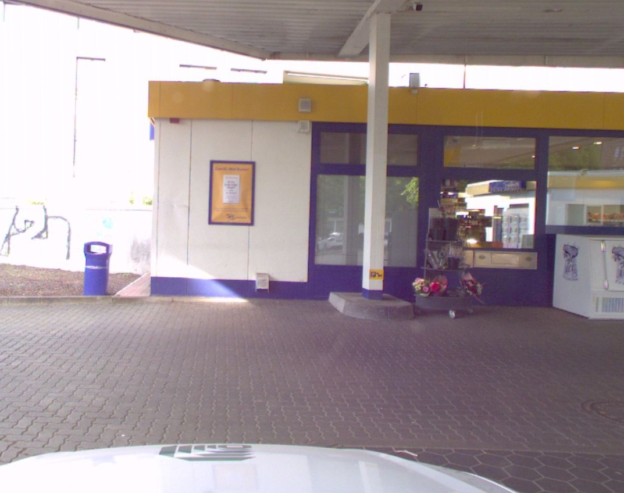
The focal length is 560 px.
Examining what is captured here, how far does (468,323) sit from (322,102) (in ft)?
13.2

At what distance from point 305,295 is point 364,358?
128 inches

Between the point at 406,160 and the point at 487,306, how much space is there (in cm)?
264

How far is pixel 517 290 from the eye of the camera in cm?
1014

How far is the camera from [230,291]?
934cm

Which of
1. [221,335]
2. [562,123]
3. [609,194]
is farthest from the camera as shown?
[609,194]

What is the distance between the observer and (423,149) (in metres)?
9.76

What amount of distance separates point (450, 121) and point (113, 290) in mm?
6431

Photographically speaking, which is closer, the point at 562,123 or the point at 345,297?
the point at 345,297

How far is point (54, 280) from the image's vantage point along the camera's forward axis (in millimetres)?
11222

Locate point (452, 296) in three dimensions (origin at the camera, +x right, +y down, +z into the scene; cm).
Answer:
(190, 70, 867)

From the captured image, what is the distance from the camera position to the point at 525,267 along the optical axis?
1015cm

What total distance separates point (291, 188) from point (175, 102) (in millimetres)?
2360

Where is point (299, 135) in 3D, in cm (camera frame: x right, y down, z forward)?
(-28, -181, 943)

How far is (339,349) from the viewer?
658cm

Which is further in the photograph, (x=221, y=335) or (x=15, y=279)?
(x=15, y=279)

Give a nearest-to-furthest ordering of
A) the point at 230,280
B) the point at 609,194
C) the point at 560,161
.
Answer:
the point at 230,280 → the point at 560,161 → the point at 609,194

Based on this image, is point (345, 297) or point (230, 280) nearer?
point (345, 297)

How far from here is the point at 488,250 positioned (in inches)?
395

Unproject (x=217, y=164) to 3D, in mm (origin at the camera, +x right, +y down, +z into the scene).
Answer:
(-1600, -1334, 9189)

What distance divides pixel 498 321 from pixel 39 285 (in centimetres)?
780

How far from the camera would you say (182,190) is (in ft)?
29.9

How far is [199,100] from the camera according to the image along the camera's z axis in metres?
9.03
